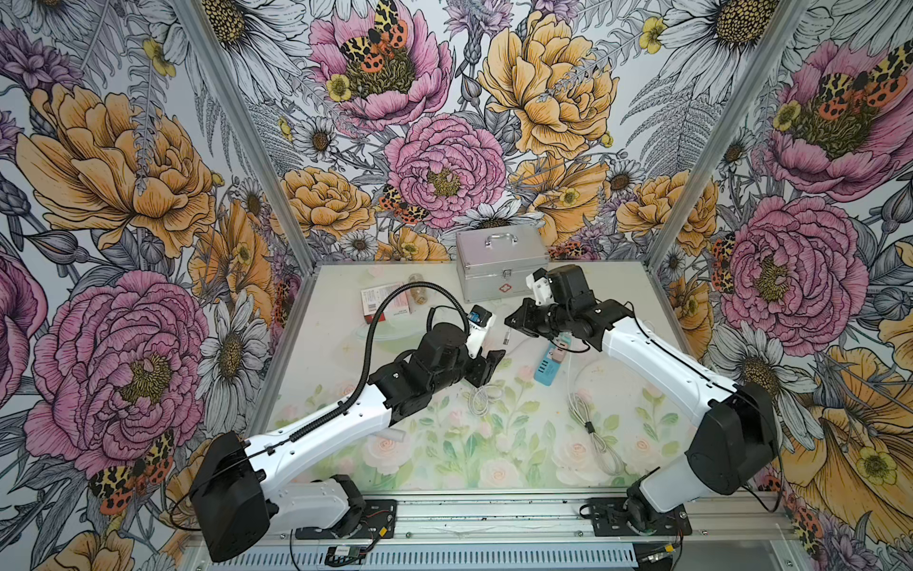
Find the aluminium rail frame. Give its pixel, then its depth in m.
(469, 534), 0.743 m
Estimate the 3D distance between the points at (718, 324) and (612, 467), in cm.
48.5
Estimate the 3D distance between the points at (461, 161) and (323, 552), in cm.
96.3
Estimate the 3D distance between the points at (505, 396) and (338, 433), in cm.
53.5
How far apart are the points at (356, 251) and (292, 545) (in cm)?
83.7
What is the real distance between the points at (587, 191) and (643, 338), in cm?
64.1
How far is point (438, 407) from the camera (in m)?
0.915
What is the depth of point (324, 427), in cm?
47.3
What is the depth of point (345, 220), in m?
1.144
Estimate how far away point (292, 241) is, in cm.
117.2
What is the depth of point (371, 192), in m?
1.066
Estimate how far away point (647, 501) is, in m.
0.644
